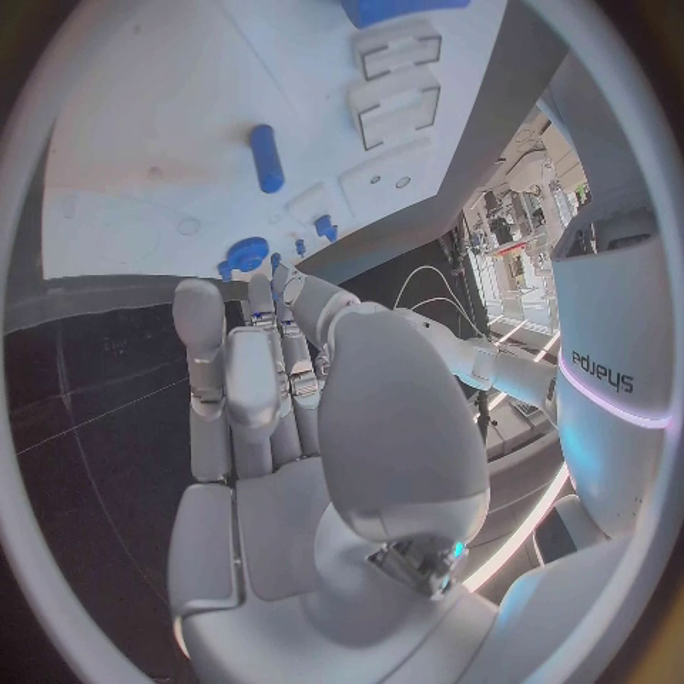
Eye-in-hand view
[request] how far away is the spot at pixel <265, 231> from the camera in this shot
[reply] 9.0 inches
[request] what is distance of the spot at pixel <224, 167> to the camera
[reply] 4.6 inches
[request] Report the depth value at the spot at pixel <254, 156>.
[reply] 4.0 inches
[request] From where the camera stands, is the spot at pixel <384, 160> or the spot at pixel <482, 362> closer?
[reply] the spot at pixel <384, 160>
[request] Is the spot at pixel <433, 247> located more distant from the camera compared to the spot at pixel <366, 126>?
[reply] yes
